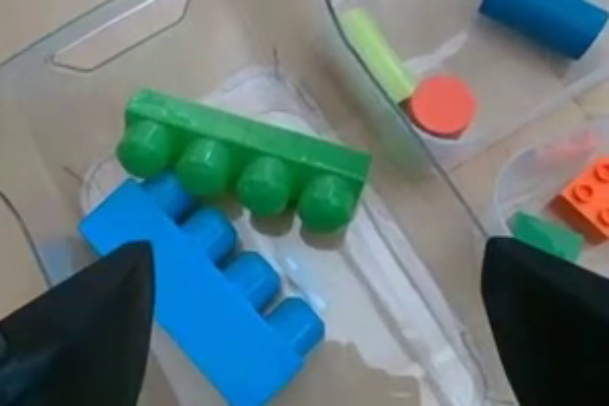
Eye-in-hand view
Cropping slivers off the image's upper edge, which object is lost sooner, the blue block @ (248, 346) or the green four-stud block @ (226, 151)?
the green four-stud block
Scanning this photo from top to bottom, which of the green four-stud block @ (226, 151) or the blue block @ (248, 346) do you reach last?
the blue block
